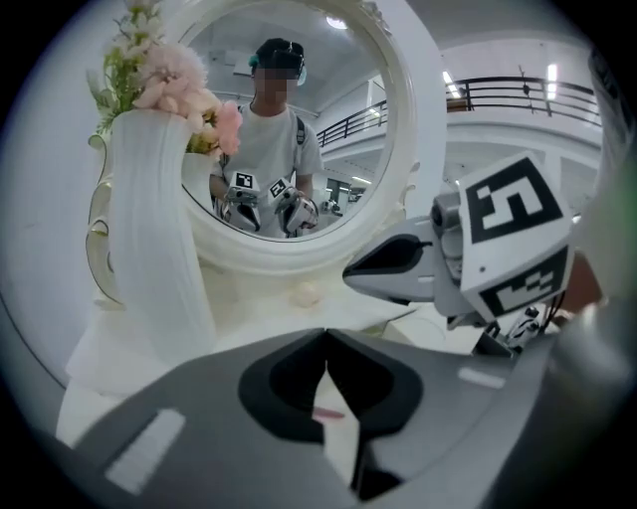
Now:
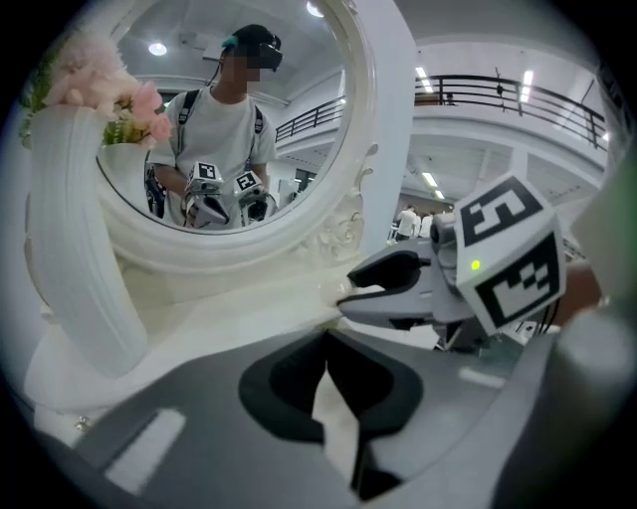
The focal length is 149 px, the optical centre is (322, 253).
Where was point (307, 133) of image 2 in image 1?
[338, 144]
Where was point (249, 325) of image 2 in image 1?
[309, 324]
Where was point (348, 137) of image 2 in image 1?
[394, 151]
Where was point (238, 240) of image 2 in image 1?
[301, 248]
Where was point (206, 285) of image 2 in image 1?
[269, 287]
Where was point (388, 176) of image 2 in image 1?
[427, 189]
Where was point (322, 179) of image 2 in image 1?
[373, 193]
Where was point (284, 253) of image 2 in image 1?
[338, 261]
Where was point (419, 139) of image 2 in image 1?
[451, 147]
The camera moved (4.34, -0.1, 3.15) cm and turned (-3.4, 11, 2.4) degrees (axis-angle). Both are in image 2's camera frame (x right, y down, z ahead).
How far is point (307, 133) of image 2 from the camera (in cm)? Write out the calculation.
Same point in image 1: (338, 144)
Lens distortion: too large to triangulate
Depth by eye ≈ 350.1 cm
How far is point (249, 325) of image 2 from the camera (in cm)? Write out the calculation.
Same point in image 1: (309, 324)
Lens distortion: too large to triangulate
Depth by eye ≈ 18.0 cm
